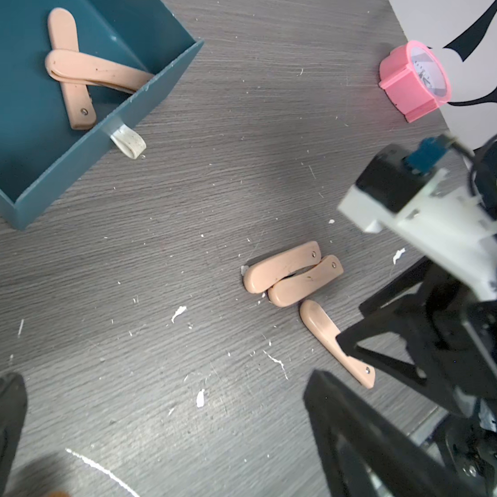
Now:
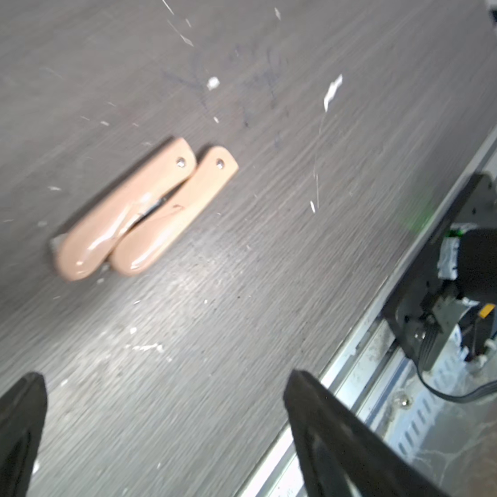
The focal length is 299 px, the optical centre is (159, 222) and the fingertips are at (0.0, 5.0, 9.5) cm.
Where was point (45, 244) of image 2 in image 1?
[239, 267]
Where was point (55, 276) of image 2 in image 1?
[240, 286]
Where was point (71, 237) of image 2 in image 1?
[256, 268]
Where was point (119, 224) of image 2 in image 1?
[278, 273]
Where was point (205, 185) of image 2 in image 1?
[324, 273]
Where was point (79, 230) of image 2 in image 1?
[260, 266]
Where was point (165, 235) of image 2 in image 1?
[300, 291]
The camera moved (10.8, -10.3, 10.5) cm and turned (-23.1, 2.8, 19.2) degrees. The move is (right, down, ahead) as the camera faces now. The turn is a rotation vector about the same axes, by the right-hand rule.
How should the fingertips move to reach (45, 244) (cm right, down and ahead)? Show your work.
Match in image 1: (239, 267)
Lens distortion: small
Corrected for the turn = (239, 267) rotated by (23.1, -2.8, -19.2) degrees = (216, 119)
Shift in x = 216 − 45 = 171 px
Pixels from centre = 216 − 159 = 57 px
Depth = (focal length × move right − pixels from centre × move ahead) ÷ shift = (299 × 10.8 − 57 × 10.5) ÷ 171 = (3229.2 − 598.5) ÷ 171 = 2630.7 ÷ 171 = 15.4 cm
Right of the camera = (x − centre x) × depth ÷ focal length = (45 − 159) × 15.4 ÷ 299 = -5.9 cm
Down from the camera = (y − centre y) × depth ÷ focal length = (244 − 222) × 15.4 ÷ 299 = 1.1 cm
From the fingertips = (right, down, depth) − fingertips = (-5.9, 1.1, 15.4) − (0.0, 5.0, 9.5) = (-5.9, -3.9, 5.9) cm
Between the fingers? no
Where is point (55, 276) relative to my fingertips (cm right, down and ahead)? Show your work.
Match in image 1: (240, 286)
Lens distortion: small
Corrected for the turn = (240, 286) rotated by (23.1, -2.8, -19.2) degrees = (222, 138)
Shift in x = 222 − 55 = 167 px
Pixels from centre = 222 − 159 = 63 px
Depth = (focal length × move right − pixels from centre × move ahead) ÷ shift = (299 × 10.8 − 63 × 10.5) ÷ 167 = (3229.2 − 661.5) ÷ 167 = 2567.7 ÷ 167 = 15.4 cm
Right of the camera ≈ -5.4 cm
Down from the camera ≈ 2.6 cm
From the fingertips = (right, down, depth) − fingertips = (-5.4, 2.6, 15.4) − (0.0, 5.0, 9.5) = (-5.4, -2.4, 5.9) cm
Between the fingers? no
